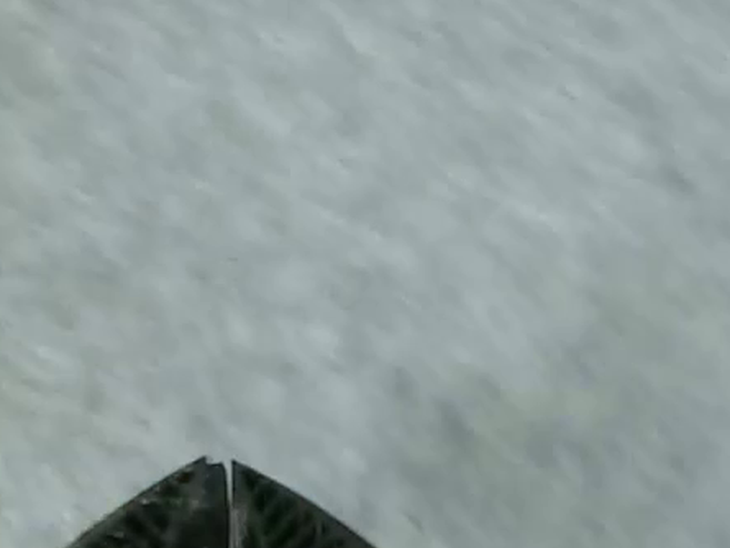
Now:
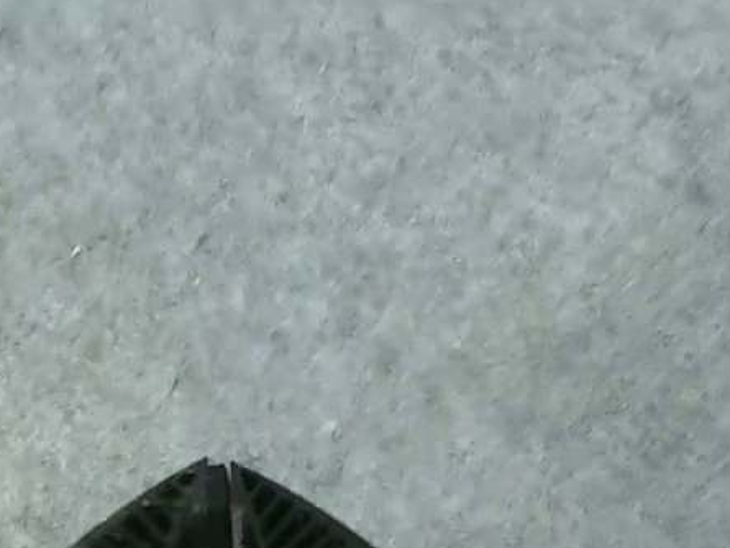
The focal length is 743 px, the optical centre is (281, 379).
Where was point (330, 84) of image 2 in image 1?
[309, 109]
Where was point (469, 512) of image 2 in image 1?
[507, 533]
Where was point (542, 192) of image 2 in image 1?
[527, 196]
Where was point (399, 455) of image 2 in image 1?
[426, 479]
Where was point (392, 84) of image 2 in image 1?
[369, 105]
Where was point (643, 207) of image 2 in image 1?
[625, 201]
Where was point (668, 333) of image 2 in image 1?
[671, 324]
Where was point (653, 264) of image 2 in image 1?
[645, 256]
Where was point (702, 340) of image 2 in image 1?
[705, 327]
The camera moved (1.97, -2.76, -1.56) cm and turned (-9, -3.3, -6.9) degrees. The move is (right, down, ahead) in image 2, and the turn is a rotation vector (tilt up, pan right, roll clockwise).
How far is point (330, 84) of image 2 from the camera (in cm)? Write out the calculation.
Match in image 1: (309, 109)
Lens distortion: small
Corrected for the turn = (309, 109) rotated by (9, 3.3, 6.9) degrees = (398, -25)
Parallax in y = -25 − 84 = -109 px
Pixels from centre = -25 − 379 = -404 px
Depth = (focal length × move down − pixels from centre × move ahead) / parallax = (743 × (-2.76) − (-404) × (-1.56)) / (-109) = (-2050.68 − 630.24) / (-109) = -2680.92 / (-109) = 24.6 cm
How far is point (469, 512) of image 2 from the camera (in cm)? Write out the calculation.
Match in image 1: (507, 533)
Lens distortion: small
Corrected for the turn = (507, 533) rotated by (9, 3.3, 6.9) degrees = (536, 444)
Parallax in y = 444 − 512 = -68 px
Pixels from centre = 444 − 379 = 65 px
Depth = (focal length × move down − pixels from centre × move ahead) / parallax = (743 × (-2.76) − 65 × (-1.56)) / (-68) = (-2050.68 − (-101.4)) / (-68) = -1949.28 / (-68) = 28.7 cm
